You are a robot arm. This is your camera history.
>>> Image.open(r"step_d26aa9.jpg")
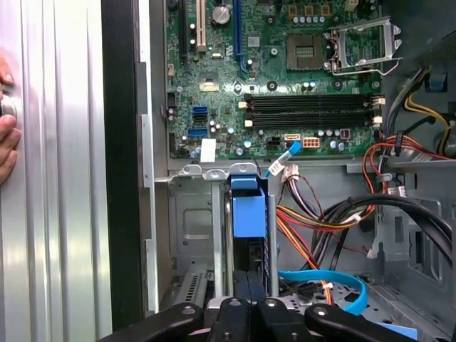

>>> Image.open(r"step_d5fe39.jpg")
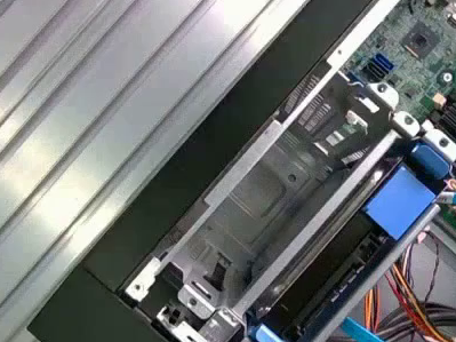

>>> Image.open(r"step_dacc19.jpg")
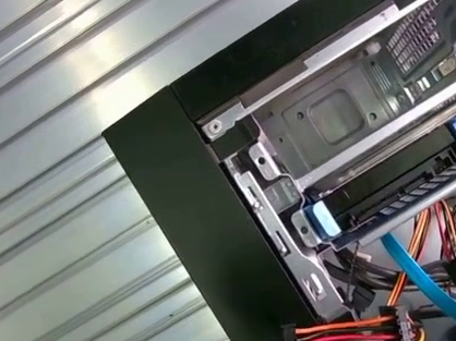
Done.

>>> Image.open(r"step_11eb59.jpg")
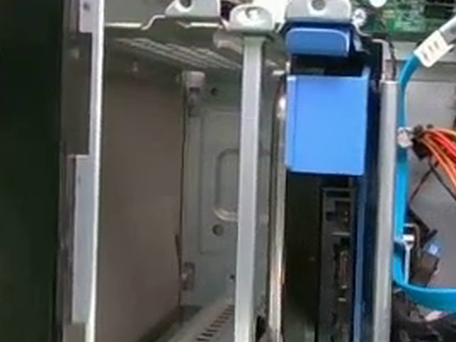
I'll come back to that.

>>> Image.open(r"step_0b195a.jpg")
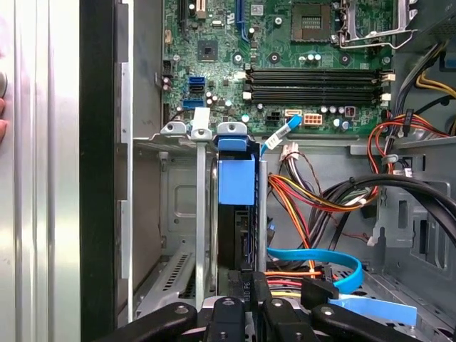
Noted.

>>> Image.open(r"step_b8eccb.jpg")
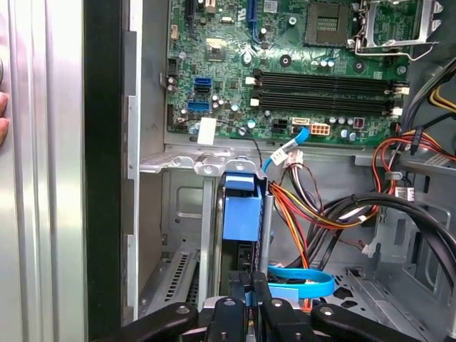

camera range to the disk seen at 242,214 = 166 millimetres
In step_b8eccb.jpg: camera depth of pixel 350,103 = 287 millimetres
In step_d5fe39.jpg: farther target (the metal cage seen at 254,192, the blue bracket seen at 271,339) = the metal cage
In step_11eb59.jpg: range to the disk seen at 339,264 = 185 millimetres
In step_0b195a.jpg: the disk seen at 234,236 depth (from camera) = 171 millimetres
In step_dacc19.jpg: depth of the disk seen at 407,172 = 186 millimetres
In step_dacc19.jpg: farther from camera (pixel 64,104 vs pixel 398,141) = pixel 64,104
